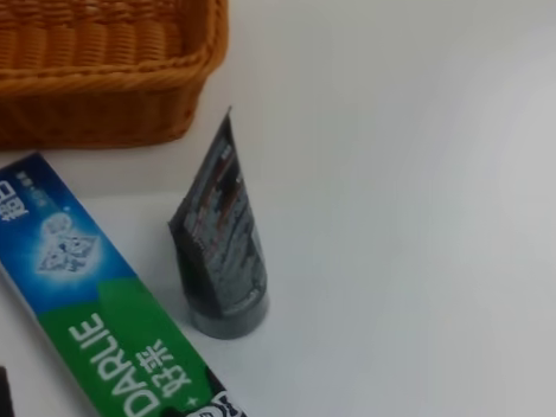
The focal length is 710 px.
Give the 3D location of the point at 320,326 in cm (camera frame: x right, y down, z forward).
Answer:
(2.5, 6.9, 41.7)

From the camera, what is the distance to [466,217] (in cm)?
46.5

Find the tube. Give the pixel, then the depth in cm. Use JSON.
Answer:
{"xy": [218, 249], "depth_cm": 35.0}

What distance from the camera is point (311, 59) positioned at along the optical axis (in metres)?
0.566

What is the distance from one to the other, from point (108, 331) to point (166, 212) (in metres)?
0.119

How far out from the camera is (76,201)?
1.405 ft

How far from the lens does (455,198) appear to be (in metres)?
0.475

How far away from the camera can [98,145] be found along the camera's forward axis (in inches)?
19.80

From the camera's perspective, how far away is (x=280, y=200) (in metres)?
0.477

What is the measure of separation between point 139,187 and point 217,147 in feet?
0.499

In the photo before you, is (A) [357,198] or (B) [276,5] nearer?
(A) [357,198]

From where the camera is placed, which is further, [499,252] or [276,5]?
[276,5]

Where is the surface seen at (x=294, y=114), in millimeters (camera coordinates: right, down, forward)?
(12, -69, 529)

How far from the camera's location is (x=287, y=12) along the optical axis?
60.3 centimetres

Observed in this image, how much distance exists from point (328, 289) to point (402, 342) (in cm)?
5.5

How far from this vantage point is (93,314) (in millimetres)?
380

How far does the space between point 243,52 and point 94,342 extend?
28.9cm

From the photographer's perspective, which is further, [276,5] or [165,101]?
[276,5]

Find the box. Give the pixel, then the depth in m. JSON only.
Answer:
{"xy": [108, 326], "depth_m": 0.375}
